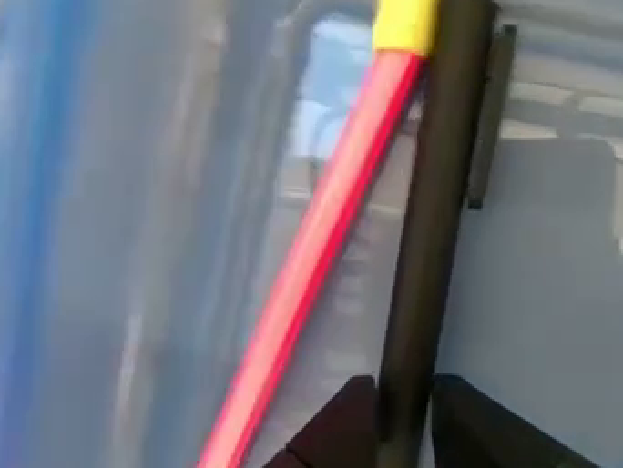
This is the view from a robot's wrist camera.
Operator: How far left or right, up or down, and forward or back must the fingertips move to reach the black pen near (414, 239)? Tell me briefly.
Robot: Approximately 0.1cm to the right, 3.0cm up and 0.0cm back.
